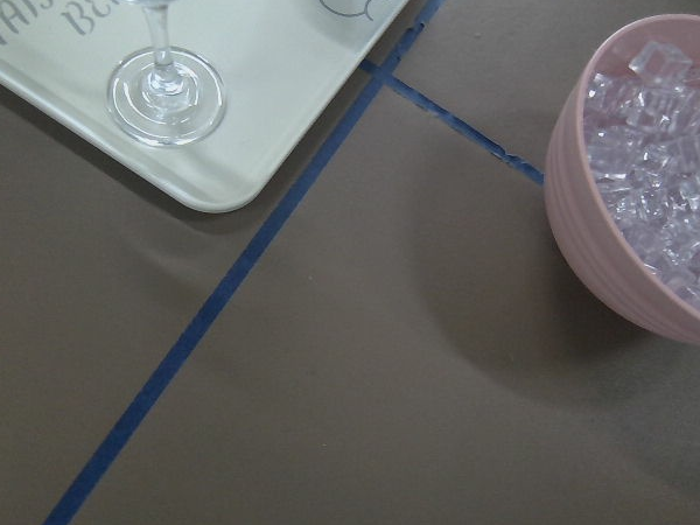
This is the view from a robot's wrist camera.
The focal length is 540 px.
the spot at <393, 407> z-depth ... 305 mm
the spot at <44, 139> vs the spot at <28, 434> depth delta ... 47 mm
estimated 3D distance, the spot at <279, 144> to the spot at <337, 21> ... 109 mm
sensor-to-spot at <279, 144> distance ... 340 mm
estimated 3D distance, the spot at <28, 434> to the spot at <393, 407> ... 187 mm
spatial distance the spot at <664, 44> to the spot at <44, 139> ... 372 mm
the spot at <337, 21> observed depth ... 379 mm
